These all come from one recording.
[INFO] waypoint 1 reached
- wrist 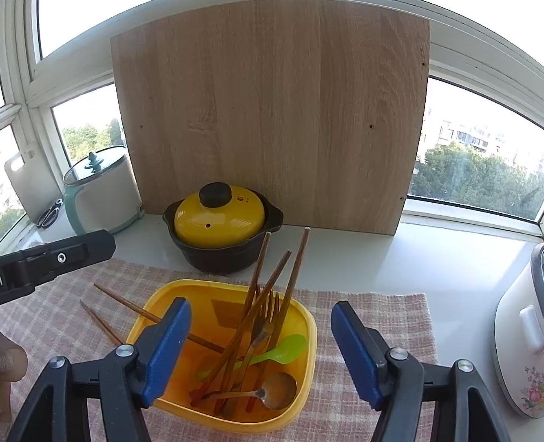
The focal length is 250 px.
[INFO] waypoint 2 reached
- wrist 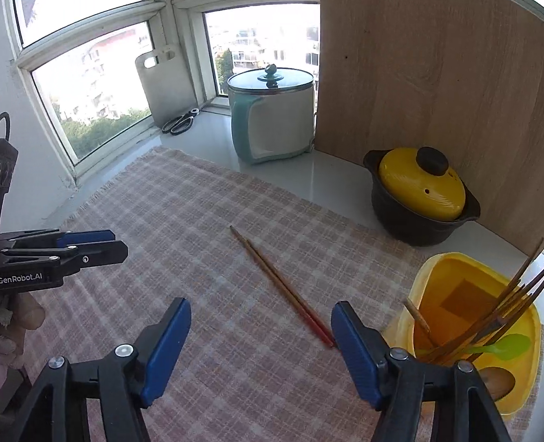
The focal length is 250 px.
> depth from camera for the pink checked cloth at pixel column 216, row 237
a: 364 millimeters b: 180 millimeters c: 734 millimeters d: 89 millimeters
a
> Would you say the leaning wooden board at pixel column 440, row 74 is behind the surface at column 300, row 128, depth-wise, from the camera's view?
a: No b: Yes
a
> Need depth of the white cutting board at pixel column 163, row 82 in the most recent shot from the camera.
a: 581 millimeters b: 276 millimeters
a
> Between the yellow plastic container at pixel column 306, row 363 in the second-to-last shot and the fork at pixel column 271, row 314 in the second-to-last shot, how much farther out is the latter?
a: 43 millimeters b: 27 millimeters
a
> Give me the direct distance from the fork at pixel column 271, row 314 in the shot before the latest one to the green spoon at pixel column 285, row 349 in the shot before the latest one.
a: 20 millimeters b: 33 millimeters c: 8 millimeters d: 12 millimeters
b
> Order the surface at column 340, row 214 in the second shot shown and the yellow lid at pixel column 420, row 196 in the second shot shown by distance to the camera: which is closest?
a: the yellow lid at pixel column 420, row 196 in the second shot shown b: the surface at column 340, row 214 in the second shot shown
a
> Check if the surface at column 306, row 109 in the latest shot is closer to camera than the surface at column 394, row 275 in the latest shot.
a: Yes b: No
b
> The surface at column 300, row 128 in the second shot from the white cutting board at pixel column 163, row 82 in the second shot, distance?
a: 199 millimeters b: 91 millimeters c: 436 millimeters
c
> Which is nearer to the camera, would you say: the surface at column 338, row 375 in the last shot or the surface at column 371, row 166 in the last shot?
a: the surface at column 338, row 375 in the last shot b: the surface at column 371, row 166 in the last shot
a
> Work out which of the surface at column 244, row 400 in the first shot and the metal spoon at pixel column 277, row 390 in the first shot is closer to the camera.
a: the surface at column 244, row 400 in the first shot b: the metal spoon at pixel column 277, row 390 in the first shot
b
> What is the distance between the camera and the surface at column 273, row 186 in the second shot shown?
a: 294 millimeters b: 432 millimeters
b
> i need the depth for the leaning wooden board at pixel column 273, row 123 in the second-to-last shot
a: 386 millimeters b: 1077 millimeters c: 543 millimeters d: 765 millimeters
a
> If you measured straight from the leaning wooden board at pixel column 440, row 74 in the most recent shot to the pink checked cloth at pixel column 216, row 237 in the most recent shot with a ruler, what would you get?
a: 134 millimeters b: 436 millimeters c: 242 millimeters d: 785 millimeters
b
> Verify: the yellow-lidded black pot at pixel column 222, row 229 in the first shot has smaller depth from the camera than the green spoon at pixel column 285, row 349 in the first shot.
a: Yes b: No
b
